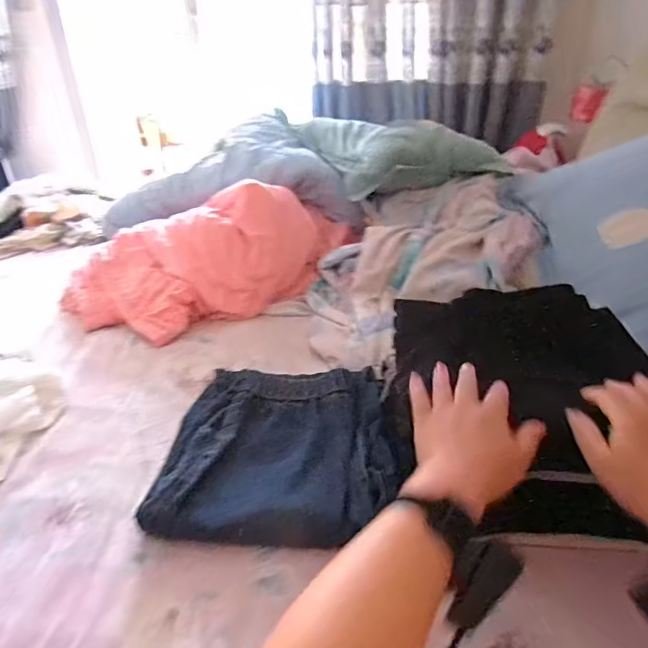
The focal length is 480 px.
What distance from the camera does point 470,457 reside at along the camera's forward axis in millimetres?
389

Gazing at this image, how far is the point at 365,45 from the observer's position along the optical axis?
8.293ft

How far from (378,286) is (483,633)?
0.629 metres

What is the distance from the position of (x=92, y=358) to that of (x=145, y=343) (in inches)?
3.65

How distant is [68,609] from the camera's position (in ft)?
1.531

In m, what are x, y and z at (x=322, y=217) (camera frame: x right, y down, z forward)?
(-0.005, -0.278, 1.241)

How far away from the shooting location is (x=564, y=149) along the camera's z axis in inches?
95.50

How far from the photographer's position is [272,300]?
3.430 feet

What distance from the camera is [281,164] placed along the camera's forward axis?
46.88 inches

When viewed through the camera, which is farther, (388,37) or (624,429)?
(388,37)

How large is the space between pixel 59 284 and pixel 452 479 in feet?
3.649

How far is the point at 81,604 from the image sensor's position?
1.546 feet

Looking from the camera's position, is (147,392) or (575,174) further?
(575,174)

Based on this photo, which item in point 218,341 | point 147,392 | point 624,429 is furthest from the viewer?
point 218,341

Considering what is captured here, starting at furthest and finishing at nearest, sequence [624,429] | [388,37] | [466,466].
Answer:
1. [388,37]
2. [624,429]
3. [466,466]

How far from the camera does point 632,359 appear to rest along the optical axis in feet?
1.860

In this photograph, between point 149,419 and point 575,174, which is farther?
point 575,174

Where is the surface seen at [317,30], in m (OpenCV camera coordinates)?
(-0.033, -1.539, 2.498)

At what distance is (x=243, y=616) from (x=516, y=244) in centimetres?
84.8

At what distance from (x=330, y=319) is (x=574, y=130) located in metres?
2.051

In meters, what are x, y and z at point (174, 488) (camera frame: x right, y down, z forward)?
(-0.174, 0.192, 0.554)

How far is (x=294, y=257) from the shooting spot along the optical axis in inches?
40.47

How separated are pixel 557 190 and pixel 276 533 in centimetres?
113.5
